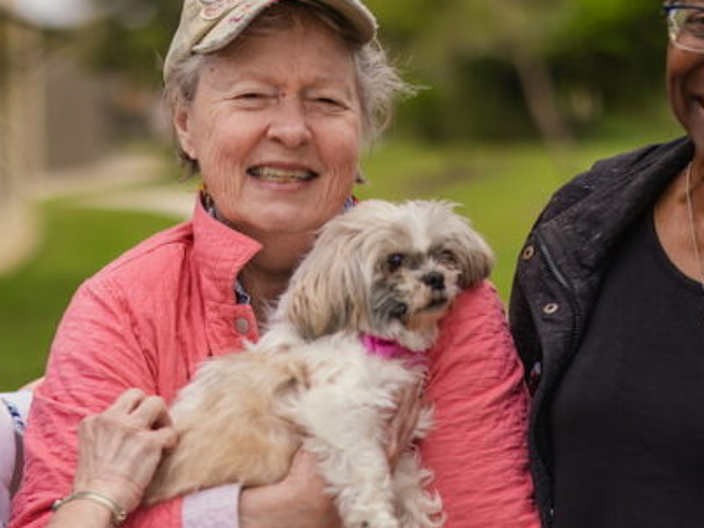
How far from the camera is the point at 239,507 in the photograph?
2.55 m

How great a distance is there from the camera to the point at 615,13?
38837 mm

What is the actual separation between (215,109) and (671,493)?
1.10m

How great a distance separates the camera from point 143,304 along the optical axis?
2773 millimetres

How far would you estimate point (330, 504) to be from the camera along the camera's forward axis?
2.69 metres

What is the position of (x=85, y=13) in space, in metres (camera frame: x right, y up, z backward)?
(-6.85, 6.42, -38.21)

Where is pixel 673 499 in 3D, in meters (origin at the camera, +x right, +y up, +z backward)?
(0.53, -0.39, -2.46)

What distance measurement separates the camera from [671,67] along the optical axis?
261 cm

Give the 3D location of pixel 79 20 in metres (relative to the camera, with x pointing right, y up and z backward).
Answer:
(-6.73, 6.01, -36.81)

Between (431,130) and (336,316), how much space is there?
38904 millimetres

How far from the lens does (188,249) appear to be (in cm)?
286

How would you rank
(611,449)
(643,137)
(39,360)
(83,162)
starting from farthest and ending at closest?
(83,162), (643,137), (39,360), (611,449)

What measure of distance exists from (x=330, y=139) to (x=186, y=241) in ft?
1.12

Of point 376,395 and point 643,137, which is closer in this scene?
point 376,395

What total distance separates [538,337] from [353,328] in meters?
0.38

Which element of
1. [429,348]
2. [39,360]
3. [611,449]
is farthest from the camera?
[39,360]

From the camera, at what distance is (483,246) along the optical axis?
10.7ft

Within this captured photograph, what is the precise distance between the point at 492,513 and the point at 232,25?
1.00 metres

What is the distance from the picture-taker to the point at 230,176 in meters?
2.82

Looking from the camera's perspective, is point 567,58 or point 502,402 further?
point 567,58

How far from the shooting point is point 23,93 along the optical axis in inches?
1166

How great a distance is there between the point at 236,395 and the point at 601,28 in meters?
38.2

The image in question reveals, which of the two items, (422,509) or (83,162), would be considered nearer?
(422,509)
